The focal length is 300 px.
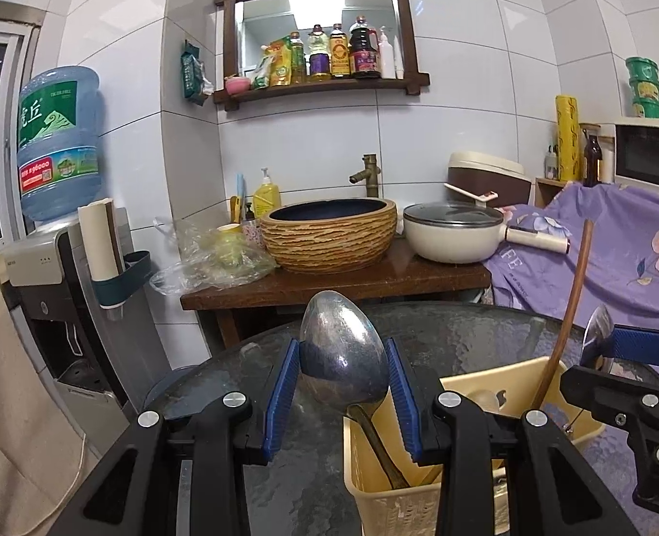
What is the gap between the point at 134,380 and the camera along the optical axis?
0.655 m

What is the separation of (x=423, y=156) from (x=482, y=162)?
0.257 meters

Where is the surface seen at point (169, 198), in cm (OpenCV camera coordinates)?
(-41.8, -18.0, 67.8)

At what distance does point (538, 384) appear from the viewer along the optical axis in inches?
5.98

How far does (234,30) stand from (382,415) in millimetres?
1254

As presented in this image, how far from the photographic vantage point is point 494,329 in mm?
444

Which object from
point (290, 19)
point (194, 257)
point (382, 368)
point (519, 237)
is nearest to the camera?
point (382, 368)

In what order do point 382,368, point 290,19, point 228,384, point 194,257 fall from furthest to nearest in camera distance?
1. point 290,19
2. point 194,257
3. point 228,384
4. point 382,368

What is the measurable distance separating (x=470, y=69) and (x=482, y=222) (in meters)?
0.739

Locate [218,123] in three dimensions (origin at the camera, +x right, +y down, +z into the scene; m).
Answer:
(-0.427, -0.542, 0.973)

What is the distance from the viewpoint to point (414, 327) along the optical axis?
0.491m

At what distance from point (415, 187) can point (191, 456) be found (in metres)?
1.112

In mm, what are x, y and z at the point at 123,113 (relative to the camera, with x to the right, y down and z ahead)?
(-575, -422, 586)

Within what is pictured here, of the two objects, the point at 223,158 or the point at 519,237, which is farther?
the point at 223,158

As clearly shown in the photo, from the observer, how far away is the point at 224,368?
0.426 meters

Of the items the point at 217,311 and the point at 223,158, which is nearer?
the point at 217,311

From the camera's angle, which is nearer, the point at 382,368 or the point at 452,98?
the point at 382,368

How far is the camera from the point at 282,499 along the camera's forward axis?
8.59 inches

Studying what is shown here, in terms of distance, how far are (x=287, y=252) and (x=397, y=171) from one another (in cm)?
56.5

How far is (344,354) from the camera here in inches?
4.39

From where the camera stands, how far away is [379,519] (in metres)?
0.108

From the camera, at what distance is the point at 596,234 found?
0.615 m

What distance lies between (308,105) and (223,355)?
0.891 meters
